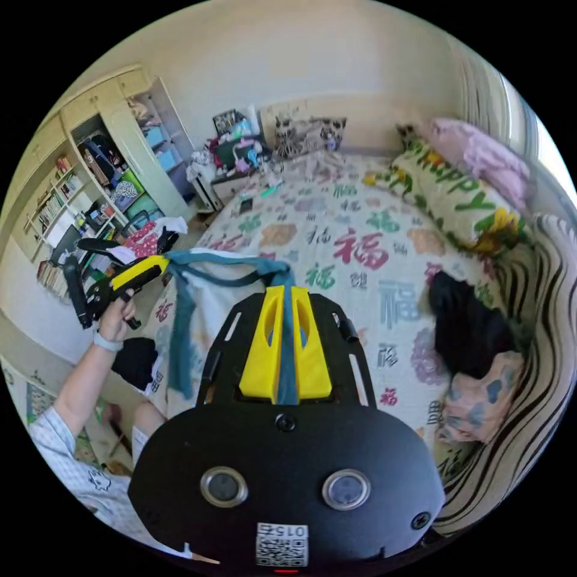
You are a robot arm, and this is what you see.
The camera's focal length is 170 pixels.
Work out how far the point at (345, 294) is from the camera's viewpoint. Use a full sentence.
=> Looking through the camera, the point at (345, 294) is about 52.7 cm away.
If I drew a straight line from the point at (345, 294) to the point at (154, 384), how long would it be? Use a full sentence.
=> The real-world distance between the point at (345, 294) and the point at (154, 384) is approximately 81.7 cm.
What is the distance between the point at (392, 395) and the point at (427, 330), measured point to point? Use a full sentence.
=> The point at (392, 395) and the point at (427, 330) sit about 22.0 cm from each other.
how far the point at (217, 192) from the point at (171, 167)
Use a full sentence.
=> From the point at (217, 192) to the point at (171, 167) it is 122.1 cm.
is the point at (425, 222) closer than 100 cm to the camera
(Y/N)
=> Y
depth from camera for the point at (392, 395)
Use a full sentence.
=> The distance from the camera to the point at (392, 395) comes out to 34.7 cm.
Is the separation between the point at (427, 330) and the camera under 60 cm? (Y/N)
=> Y
For this image, is the point at (217, 192) less than 300 cm away from the camera? (Y/N)
=> Y
